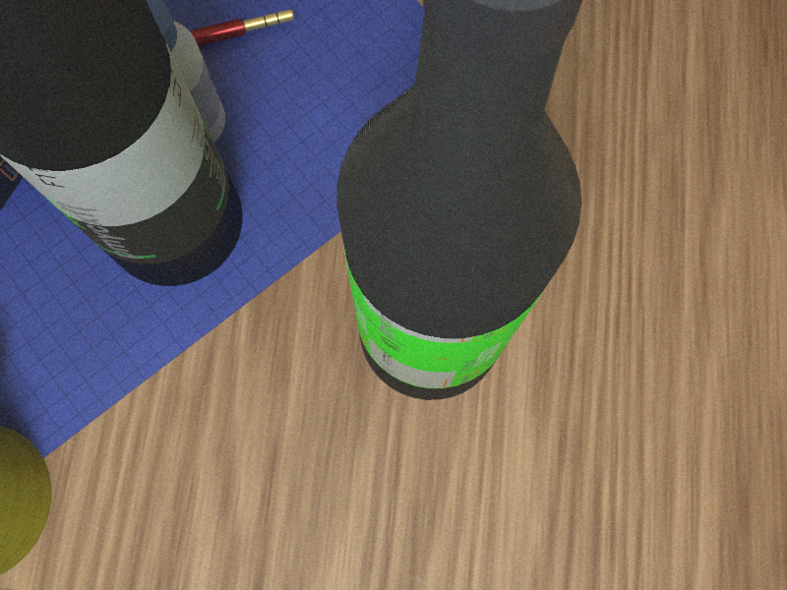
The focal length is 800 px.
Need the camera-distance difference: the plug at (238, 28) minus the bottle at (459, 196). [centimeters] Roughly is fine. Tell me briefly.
26 cm.
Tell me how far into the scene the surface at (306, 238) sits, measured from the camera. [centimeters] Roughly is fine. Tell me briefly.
44 cm or so.
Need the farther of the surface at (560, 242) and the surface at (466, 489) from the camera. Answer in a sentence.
I'd go with the surface at (466, 489).
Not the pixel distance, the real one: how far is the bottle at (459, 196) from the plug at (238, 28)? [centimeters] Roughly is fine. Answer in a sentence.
It comes to 31 cm.
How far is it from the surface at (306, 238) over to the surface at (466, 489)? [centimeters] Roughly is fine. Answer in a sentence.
My estimate is 16 cm.
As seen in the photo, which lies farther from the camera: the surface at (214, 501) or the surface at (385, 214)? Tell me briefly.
The surface at (214, 501).
